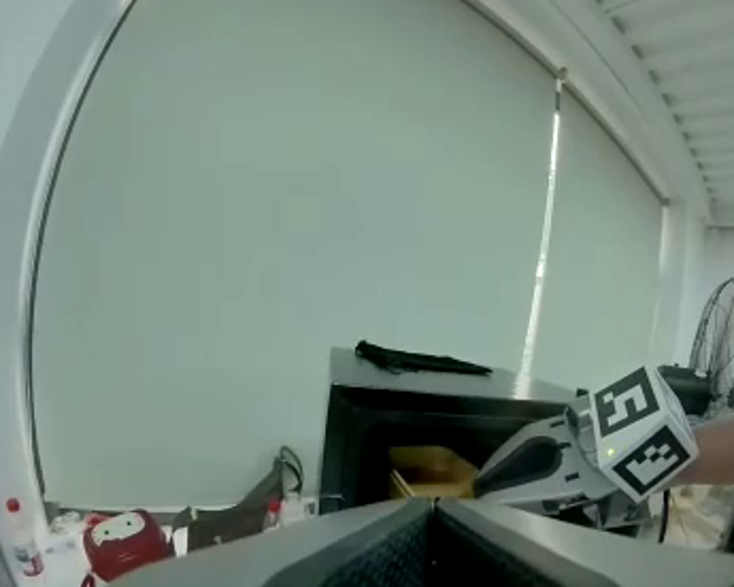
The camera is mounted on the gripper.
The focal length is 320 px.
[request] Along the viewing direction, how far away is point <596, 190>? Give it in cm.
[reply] Around 157 cm.
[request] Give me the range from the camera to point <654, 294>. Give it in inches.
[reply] 77 in, roughly.
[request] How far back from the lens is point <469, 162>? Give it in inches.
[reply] Its depth is about 47 in.
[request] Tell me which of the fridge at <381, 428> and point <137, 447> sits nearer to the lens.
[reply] The fridge at <381, 428>.
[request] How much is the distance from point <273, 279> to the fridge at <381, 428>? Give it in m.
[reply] roughly 0.71 m
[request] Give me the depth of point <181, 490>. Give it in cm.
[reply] About 78 cm.
